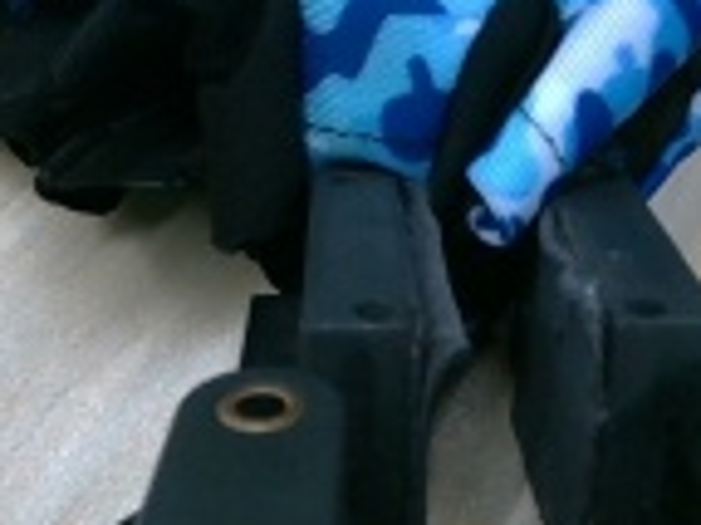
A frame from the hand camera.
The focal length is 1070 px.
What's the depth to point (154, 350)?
11.3cm, roughly.
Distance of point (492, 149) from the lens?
I'd estimate 8.0cm.
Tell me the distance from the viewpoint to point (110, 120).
That's 9.1cm.
